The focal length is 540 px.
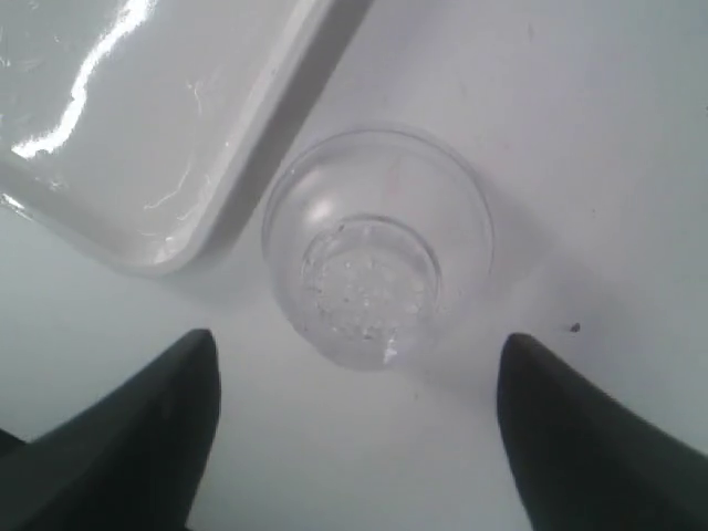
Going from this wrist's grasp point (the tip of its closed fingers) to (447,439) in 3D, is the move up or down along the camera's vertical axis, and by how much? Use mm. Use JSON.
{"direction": "down", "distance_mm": 52}

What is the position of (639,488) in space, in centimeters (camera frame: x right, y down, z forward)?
(3.5, 3.0, 6.7)

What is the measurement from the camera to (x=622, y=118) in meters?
0.195

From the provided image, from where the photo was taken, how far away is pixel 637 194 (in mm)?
201

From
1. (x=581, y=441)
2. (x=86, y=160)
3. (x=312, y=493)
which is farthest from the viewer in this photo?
(x=312, y=493)

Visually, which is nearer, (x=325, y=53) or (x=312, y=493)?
(x=325, y=53)

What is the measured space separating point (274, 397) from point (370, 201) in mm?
97

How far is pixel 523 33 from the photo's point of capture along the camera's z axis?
0.190 metres

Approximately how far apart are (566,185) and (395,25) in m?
0.085

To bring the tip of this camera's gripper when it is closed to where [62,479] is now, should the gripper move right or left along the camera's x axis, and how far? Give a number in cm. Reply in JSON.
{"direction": "left", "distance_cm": 3.5}

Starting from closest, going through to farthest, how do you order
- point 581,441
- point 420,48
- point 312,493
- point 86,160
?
point 581,441, point 420,48, point 86,160, point 312,493

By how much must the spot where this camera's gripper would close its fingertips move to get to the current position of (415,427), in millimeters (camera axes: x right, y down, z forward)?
(26, 47, 117)

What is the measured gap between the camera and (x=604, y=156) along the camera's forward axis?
19.9 centimetres

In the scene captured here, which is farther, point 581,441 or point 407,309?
point 407,309

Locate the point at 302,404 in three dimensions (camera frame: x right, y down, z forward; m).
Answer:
(-0.022, 0.071, 0.239)

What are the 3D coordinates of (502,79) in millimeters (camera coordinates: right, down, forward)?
(53, -58, 195)

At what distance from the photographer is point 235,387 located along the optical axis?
0.240m

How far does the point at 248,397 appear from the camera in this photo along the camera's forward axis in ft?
0.789

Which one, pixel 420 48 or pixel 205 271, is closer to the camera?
pixel 420 48

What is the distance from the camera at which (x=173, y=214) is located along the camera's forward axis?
220mm

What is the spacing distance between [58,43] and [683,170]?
234mm

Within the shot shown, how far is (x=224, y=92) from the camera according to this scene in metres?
0.205

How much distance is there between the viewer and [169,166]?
215mm

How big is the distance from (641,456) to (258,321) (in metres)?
0.175

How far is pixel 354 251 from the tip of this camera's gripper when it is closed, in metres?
0.101

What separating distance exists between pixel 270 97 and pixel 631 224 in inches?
5.58

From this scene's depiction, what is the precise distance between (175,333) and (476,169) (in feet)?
0.468
